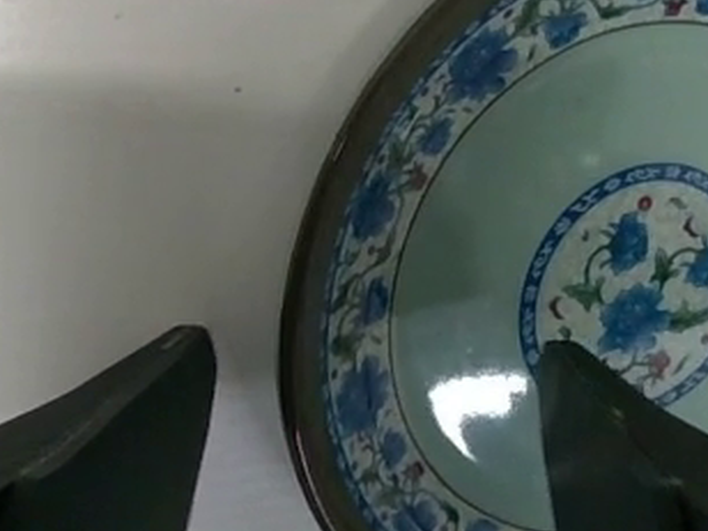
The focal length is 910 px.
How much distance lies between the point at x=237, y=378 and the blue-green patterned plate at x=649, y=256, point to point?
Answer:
0.081 m
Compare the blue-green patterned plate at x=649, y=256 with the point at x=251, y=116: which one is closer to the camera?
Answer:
the point at x=251, y=116
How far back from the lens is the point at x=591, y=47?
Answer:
0.153 m
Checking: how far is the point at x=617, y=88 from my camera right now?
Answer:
0.158 m
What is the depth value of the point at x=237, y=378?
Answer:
0.157 m
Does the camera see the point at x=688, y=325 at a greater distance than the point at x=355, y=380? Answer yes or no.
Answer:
yes
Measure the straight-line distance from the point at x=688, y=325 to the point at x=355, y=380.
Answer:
0.072 m
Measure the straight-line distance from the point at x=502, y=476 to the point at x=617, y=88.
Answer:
0.078 m
